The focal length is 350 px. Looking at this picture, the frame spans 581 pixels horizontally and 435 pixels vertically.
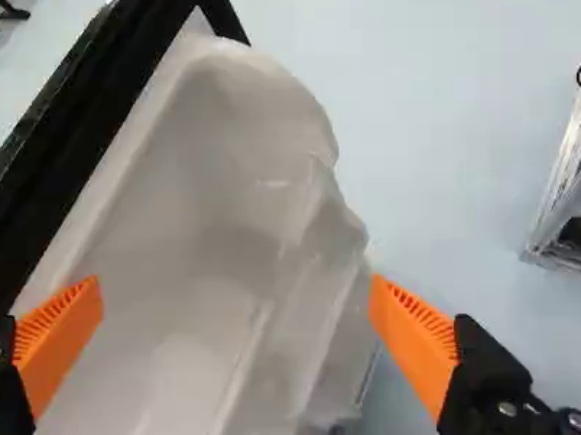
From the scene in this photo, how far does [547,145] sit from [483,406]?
0.989 metres

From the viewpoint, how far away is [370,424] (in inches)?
28.76

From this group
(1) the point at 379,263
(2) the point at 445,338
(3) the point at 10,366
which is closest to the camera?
(3) the point at 10,366

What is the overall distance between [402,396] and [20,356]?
2.525ft

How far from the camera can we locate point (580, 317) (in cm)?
74.1

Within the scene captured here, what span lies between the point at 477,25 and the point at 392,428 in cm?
114.1

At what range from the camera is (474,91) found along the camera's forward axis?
3.388 ft

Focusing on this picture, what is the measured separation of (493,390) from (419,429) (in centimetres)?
70.0

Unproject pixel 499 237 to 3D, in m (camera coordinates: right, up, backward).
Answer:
(0.455, -0.043, -0.844)

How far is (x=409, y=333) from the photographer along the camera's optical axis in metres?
0.152

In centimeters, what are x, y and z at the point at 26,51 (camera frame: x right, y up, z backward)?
(-190.7, 121.1, -219.7)

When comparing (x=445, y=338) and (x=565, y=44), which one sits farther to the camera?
(x=565, y=44)

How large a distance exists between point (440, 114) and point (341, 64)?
0.393 m

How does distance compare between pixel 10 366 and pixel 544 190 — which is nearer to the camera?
pixel 10 366

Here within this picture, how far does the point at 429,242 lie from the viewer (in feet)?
2.882

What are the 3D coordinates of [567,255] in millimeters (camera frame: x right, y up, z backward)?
(523, -71, -744)

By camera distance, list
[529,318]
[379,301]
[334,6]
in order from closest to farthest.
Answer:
[379,301], [529,318], [334,6]

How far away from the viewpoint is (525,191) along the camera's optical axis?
0.876m

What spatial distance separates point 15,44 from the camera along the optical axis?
2336 millimetres

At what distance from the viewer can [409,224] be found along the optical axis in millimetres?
913

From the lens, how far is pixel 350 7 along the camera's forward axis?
133.2 centimetres

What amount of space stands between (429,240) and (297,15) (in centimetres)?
108.1
